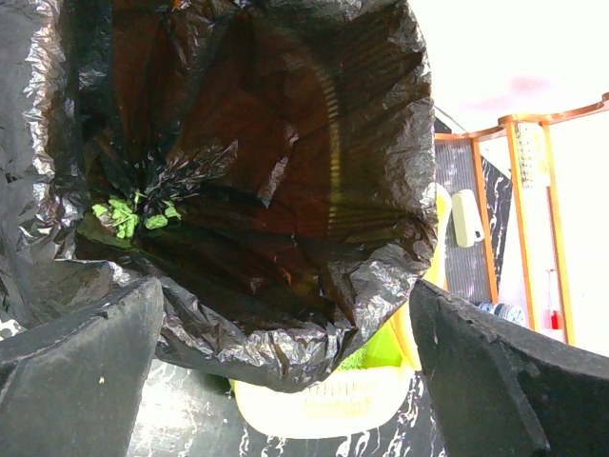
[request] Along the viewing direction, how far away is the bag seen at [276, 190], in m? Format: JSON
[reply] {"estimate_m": 0.403}
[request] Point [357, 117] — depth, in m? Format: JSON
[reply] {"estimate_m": 0.342}
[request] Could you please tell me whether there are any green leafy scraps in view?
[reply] Yes, there are.
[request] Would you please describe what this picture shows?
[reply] A gripper's two dark fingers are seen in front of an open black plastic bag holding a few green leafy pieces, with a yellow basket and an orange-framed rack nearby.
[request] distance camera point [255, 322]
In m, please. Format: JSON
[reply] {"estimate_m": 0.213}
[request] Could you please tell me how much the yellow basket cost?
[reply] The photo can't show its price.
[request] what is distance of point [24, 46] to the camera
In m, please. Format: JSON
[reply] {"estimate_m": 0.151}
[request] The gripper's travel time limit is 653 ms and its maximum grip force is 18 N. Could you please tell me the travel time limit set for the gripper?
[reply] 653 ms
